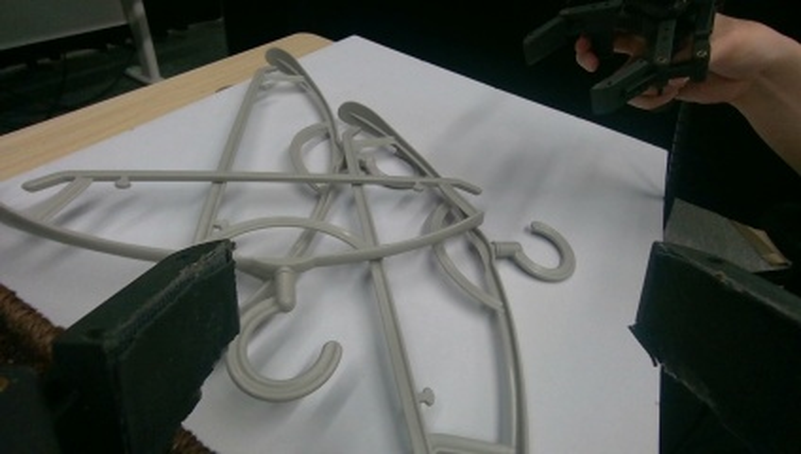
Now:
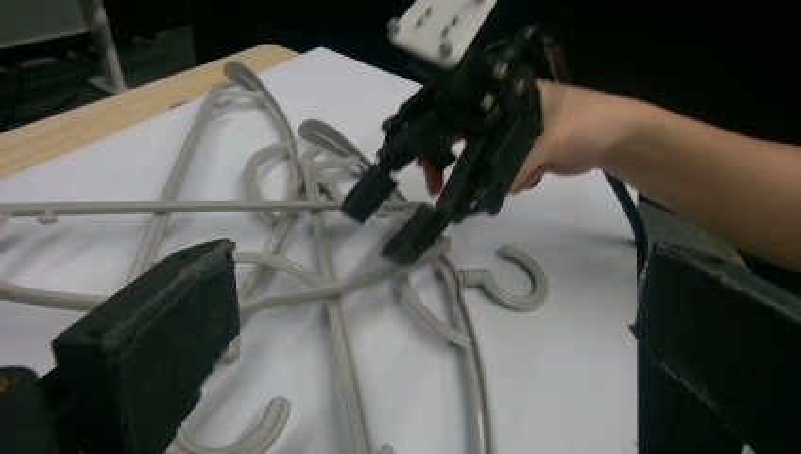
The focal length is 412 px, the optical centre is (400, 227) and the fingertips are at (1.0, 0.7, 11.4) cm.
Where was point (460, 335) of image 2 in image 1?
[492, 299]
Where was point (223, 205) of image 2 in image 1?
[273, 176]
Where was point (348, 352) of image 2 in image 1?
[391, 308]
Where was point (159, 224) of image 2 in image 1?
[217, 191]
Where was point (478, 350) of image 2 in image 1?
[510, 314]
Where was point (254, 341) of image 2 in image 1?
[307, 294]
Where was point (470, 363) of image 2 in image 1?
[502, 324]
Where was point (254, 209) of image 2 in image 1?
[300, 180]
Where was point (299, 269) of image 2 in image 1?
[344, 233]
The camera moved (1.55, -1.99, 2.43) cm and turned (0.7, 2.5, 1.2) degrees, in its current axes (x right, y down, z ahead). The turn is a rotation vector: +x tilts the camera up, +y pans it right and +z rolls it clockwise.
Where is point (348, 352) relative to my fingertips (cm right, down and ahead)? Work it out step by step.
In image 1: (391, 308)
Lens distortion: small
With the camera's turn undone = (391, 308) rotated by (-0.7, -2.5, -1.2) degrees = (375, 314)
Shift in y = 314 - 352 = -38 px
Pixels from centre = 314 - 227 = 87 px
Depth = (focal length · move down - pixels from centre · move ahead) / shift = (412 · (-1.99) - 87 · 2.43) / (-38) = (-819.88 - 211.41) / (-38) = -1031.29 / (-38) = 27.1 cm
Right of the camera = (x - centre x) · depth / focal length = (348 - 400) · 27.1 / 412 = -3.4 cm
Down from the camera = (y - centre y) · depth / focal length = (352 - 227) · 27.1 / 412 = 8.2 cm
From the fingertips = (right, down, depth) - fingertips = (-3.4, 8.2, 27.1) - (1.0, 0.7, 11.4) = (-4.4, 7.5, 15.7) cm
Is that point where the fingertips would close? no
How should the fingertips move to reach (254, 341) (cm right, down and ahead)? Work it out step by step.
In image 1: (307, 294)
Lens distortion: small
With the camera's turn undone = (307, 294) rotated by (-0.7, -2.5, -1.2) degrees = (289, 302)
Shift in y = 302 - 341 = -39 px
Pixels from centre = 302 - 227 = 75 px
Depth = (focal length · move down - pixels from centre · move ahead) / shift = (412 · (-1.99) - 75 · 2.43) / (-39) = (-819.88 - 182.25) / (-39) = -1002.13 / (-39) = 25.7 cm
Right of the camera = (x - centre x) · depth / focal length = (254 - 400) · 25.7 / 412 = -9.1 cm
Down from the camera = (y - centre y) · depth / focal length = (341 - 227) · 25.7 / 412 = 7.1 cm
From the fingertips = (right, down, depth) - fingertips = (-9.1, 7.1, 25.7) - (1.0, 0.7, 11.4) = (-10.1, 6.4, 14.3) cm
Is that point where the fingertips would close? no
